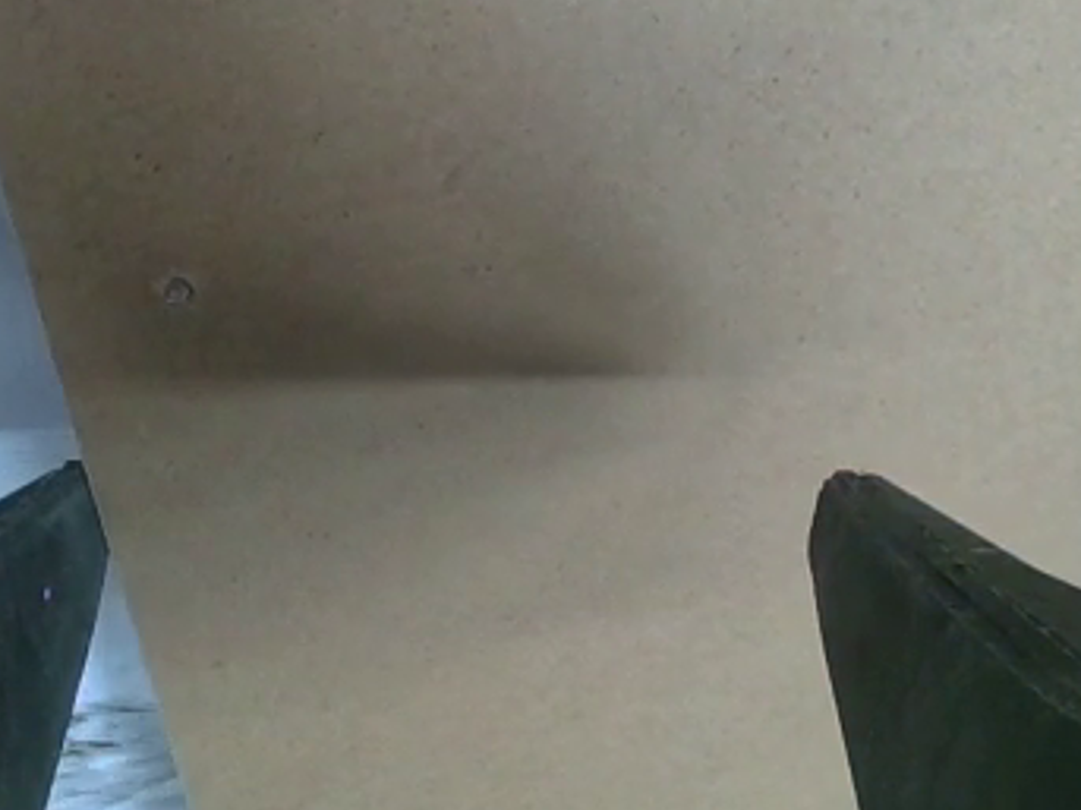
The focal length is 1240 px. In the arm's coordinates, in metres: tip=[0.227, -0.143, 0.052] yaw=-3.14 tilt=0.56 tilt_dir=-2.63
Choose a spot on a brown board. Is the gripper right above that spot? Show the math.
Brown board: pixel (612, 64)
Where the gripper would land: (431, 450)
Gap right in the picture ~ 0.021 m
Gap up in the picture ~ 0.050 m
Picture right, in the arm's axes = (cos(yaw), sin(yaw)) = (cos(-3.14), sin(-3.14)) = (-1.000, -0.002)
Picture up, in the arm's axes = (-sin(yaw), cos(yaw)) = (0.002, -1.000)
Move = gap right * picture right + gap up * picture up = 0.021 * (-1.000, -0.002) + 0.050 * (0.002, -1.000) = (-0.021, -0.050) m
Target = tip + move = (0.227, -0.143) + (-0.021, -0.050) = (0.206, -0.193) m
Distance to move = sqrt((-0.021)**2 + (-0.050)**2) = 0.054 m
Lined up (within 0.02 m)? 0.054 >= 0.02, so no
